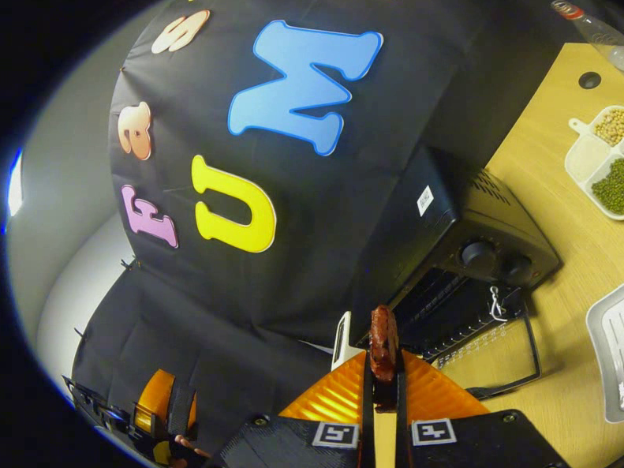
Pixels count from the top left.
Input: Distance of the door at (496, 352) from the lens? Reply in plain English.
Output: The door at (496, 352) has a depth from the camera of 24.7 centimeters.
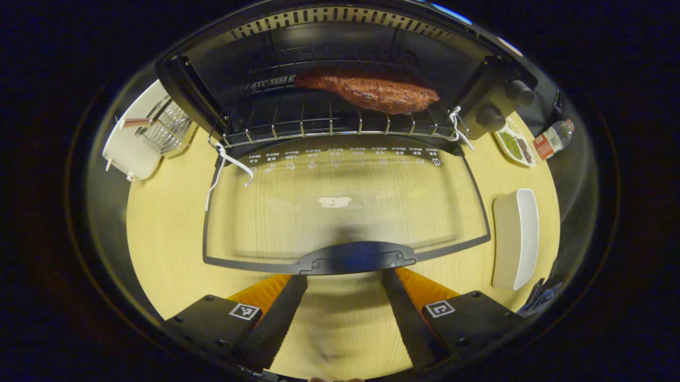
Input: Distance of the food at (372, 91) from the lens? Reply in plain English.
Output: The food at (372, 91) has a depth from the camera of 10.9 centimeters.
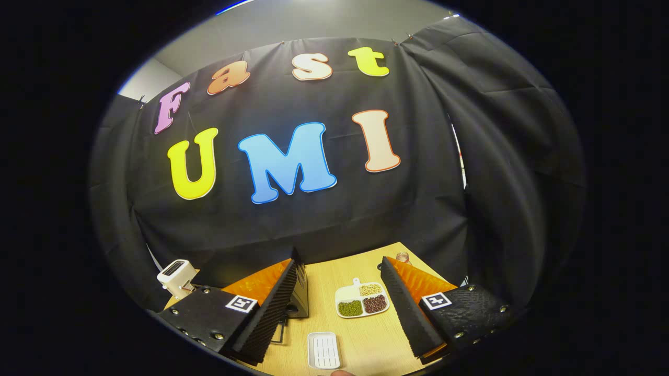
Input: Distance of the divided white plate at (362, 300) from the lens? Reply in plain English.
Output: The divided white plate at (362, 300) has a depth from the camera of 39.0 centimeters.
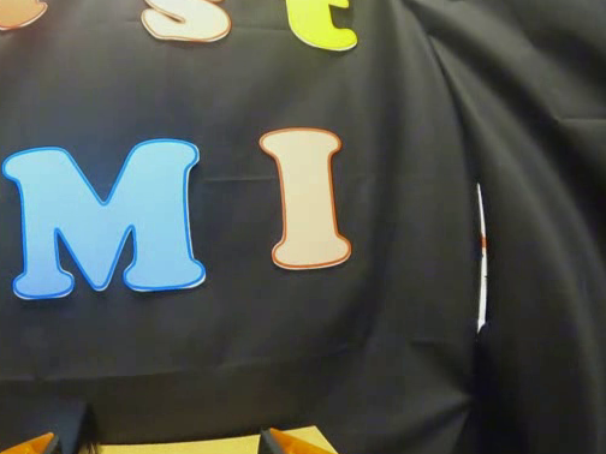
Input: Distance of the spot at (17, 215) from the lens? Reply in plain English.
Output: The spot at (17, 215) has a depth from the camera of 50.4 centimeters.
